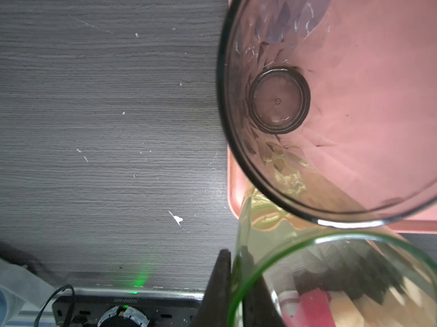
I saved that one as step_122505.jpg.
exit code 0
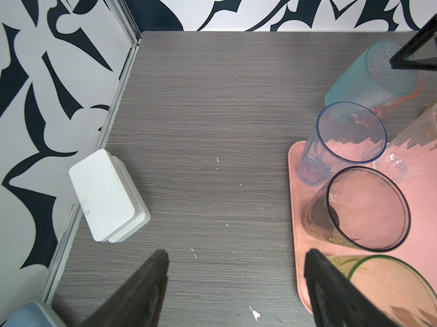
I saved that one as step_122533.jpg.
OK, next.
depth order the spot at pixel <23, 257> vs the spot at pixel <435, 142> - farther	spot at pixel <23, 257>
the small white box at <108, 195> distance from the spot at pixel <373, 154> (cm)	38.5
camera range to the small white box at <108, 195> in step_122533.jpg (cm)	31.4
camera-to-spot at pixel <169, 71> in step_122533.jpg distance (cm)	47.8
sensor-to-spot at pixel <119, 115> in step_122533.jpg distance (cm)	44.5
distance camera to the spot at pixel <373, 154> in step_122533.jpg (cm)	20.7
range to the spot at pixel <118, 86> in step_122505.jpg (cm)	19.6
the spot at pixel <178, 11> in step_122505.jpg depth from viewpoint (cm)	17.1
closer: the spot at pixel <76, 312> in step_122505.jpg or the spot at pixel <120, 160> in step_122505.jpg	spot at pixel <120, 160> in step_122505.jpg
